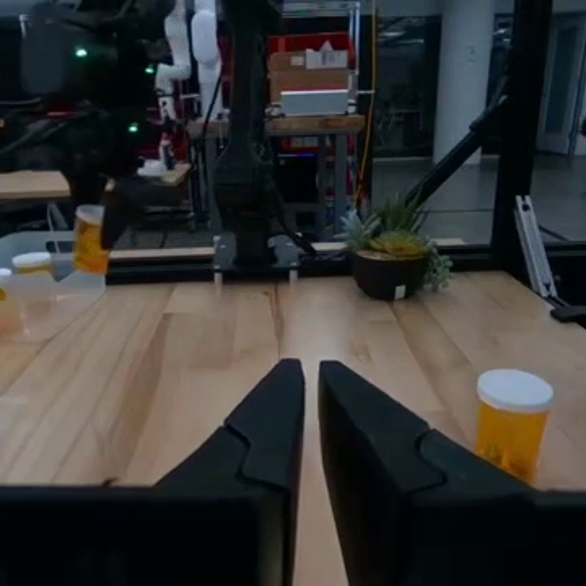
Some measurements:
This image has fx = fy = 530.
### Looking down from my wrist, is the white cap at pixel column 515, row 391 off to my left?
No.

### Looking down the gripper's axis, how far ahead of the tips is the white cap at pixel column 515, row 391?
The axial distance from the jaws to the white cap at pixel column 515, row 391 is 20.0 centimeters.

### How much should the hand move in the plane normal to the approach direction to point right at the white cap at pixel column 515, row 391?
To center the white cap at pixel column 515, row 391 on the tool axis, the gripper moves 14.6 centimeters to the right and 11.7 centimeters down.

